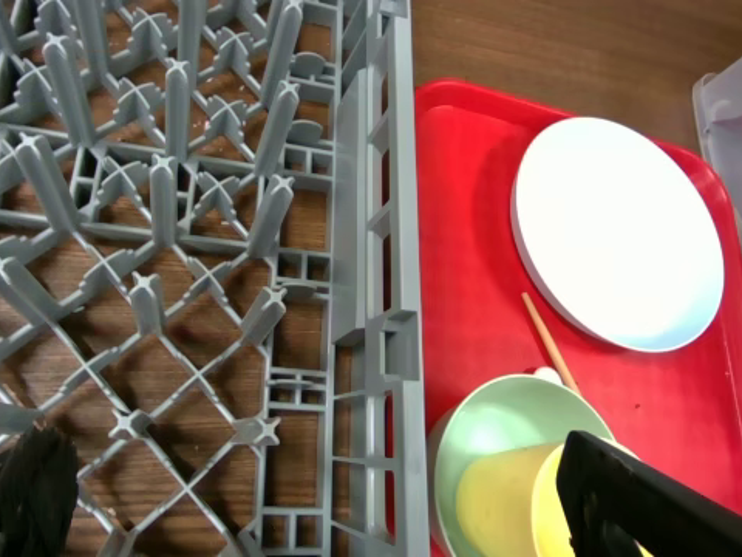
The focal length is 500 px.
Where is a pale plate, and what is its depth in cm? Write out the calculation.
Pixel: (614, 229)
Opposite edges: (528, 149), (707, 327)
Apparent size = √((707 - 528)² + (327 - 149)²) = 252 px
Actual size ≈ 18.1 cm
Distance = focal length × actual size / apparent size = 500 × 18.1 / 252 = 35.9 cm
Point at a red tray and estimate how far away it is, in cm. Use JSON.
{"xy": [682, 399], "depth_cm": 35.9}
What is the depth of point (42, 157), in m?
0.201
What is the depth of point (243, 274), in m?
0.295
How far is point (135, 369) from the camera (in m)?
0.268
